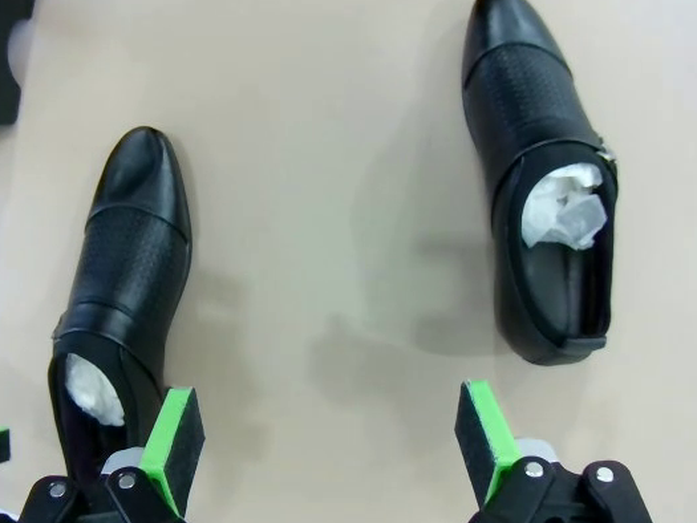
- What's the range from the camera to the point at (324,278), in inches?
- The point at (324,278) sits about 13.6 inches away.
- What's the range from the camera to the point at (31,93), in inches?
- The point at (31,93) sits about 14.4 inches away.
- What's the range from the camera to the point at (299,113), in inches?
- The point at (299,113) sits about 13.8 inches away.
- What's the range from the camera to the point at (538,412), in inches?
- The point at (538,412) sits about 13.1 inches away.
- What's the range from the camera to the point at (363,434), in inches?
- The point at (363,434) sits about 13.4 inches away.
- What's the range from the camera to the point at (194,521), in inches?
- The point at (194,521) sits about 13.6 inches away.
